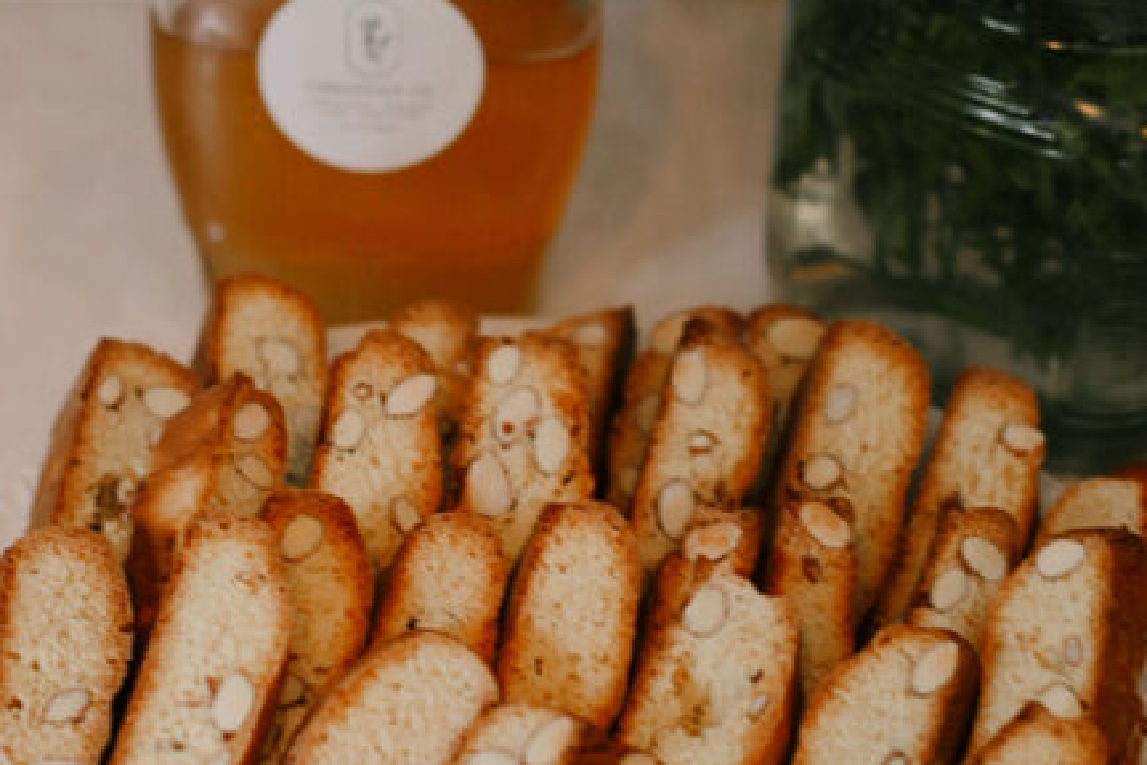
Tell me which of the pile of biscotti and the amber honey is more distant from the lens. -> the amber honey
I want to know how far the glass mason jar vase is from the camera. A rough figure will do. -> 737mm
